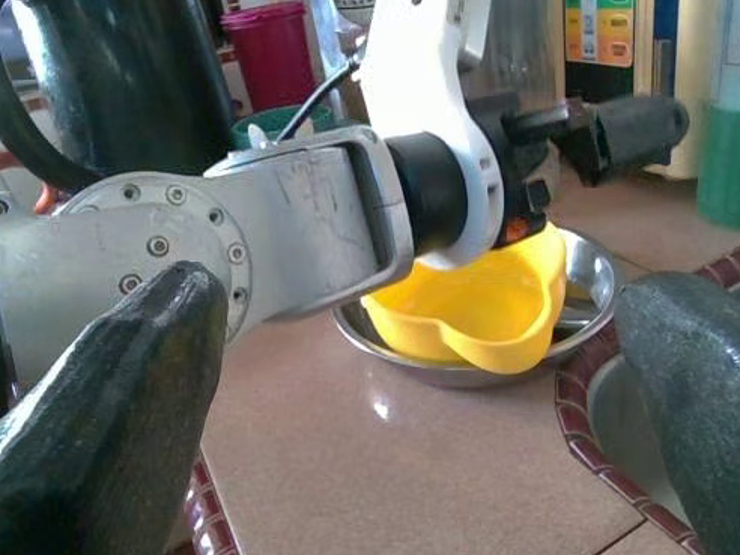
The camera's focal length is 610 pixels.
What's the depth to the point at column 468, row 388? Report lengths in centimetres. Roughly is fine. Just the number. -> 32
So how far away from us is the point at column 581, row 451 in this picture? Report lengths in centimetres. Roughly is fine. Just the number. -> 27
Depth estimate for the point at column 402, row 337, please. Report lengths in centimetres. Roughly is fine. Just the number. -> 31
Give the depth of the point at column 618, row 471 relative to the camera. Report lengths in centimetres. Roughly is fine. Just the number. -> 26
